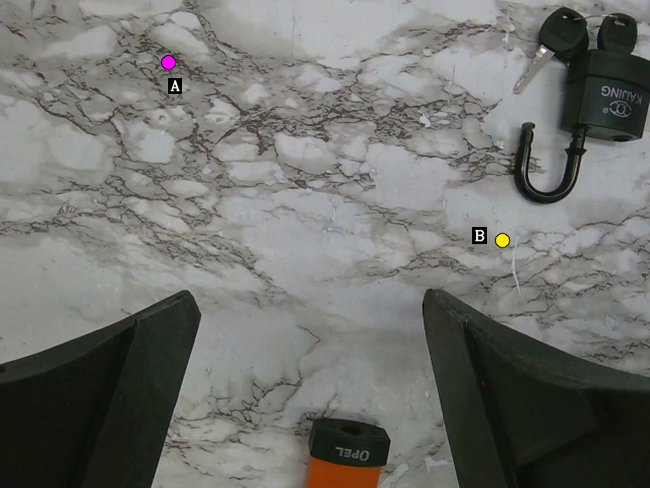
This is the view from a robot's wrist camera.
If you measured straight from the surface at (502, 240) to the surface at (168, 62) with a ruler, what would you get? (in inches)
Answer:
9.5
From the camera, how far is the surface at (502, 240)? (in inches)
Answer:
10.5
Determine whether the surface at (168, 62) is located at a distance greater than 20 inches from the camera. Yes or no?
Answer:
No.
